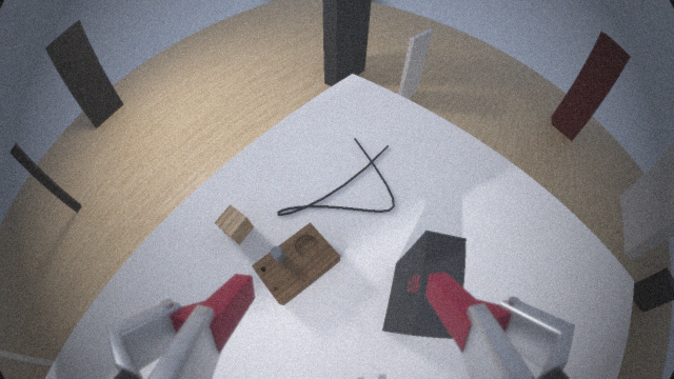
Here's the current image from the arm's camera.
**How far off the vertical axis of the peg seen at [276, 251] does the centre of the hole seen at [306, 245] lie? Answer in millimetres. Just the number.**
29

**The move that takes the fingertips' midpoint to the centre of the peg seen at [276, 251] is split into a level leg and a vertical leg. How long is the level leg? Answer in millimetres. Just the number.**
75

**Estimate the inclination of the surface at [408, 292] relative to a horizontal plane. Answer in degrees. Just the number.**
90

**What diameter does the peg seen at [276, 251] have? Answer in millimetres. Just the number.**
11

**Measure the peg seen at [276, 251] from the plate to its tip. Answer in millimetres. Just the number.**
19

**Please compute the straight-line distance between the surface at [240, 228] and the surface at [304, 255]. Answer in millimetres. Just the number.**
77

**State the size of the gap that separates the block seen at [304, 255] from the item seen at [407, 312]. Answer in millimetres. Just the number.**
60

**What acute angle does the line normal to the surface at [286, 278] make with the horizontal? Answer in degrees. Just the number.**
90

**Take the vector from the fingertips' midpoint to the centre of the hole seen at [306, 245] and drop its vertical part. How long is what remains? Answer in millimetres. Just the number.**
69

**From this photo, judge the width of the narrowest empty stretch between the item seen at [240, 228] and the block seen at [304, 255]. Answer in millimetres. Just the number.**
39

